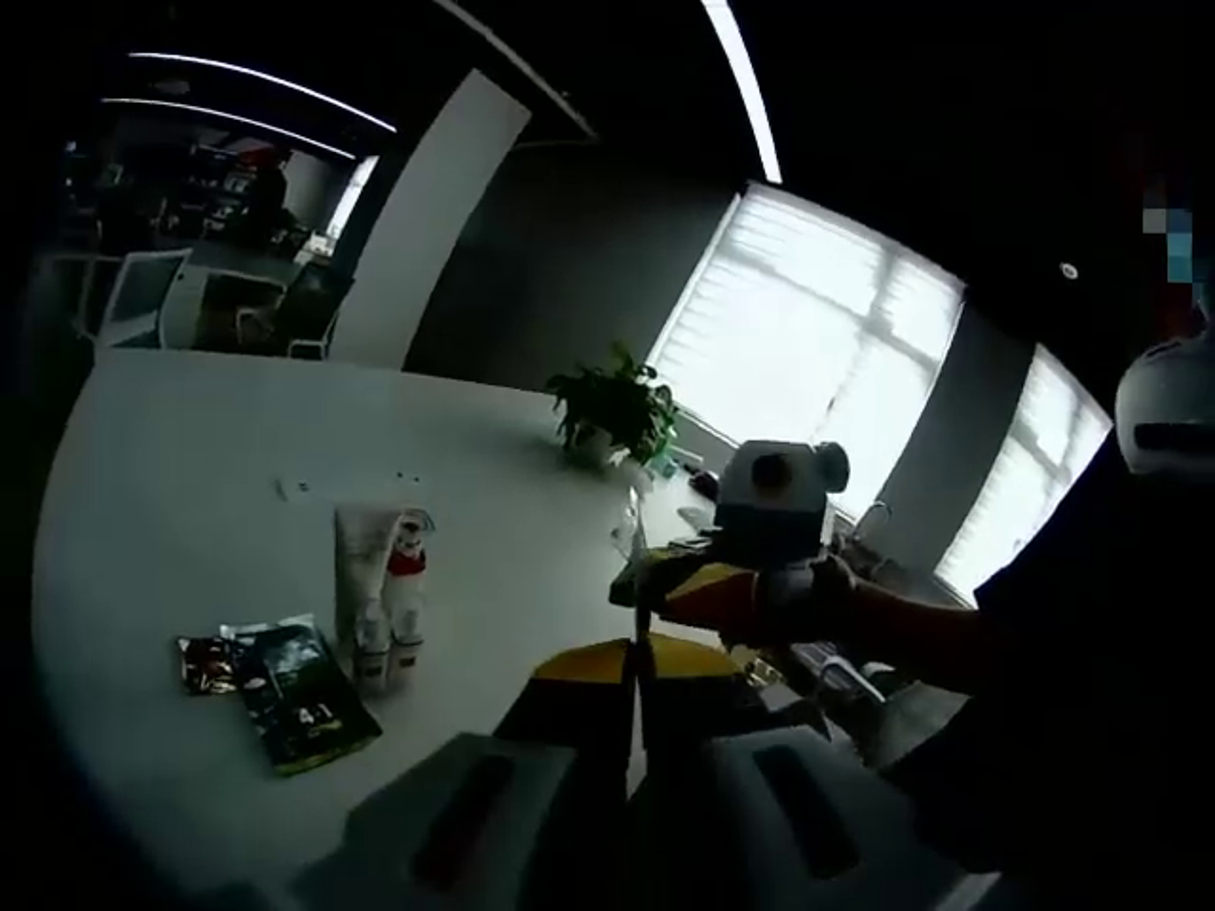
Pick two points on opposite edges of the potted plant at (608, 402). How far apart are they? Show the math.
Actual size ≈ 30.9 cm
Edges: (592, 369), (640, 464)
Apparent size = √((640 - 592)² + (464 - 369)²) = 106 px
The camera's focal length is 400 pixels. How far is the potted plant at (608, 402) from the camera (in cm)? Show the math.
Depth = focal length · actual size / apparent size = 400 · 30.9 / 106 = 116.6 cm
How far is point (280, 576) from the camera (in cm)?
32.1
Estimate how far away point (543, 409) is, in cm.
155.5
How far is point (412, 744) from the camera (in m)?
0.257
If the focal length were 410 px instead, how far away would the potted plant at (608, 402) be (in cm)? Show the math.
Depth = focal length · actual size / apparent size = 410 · 30.9 / 106 = 119.5 cm
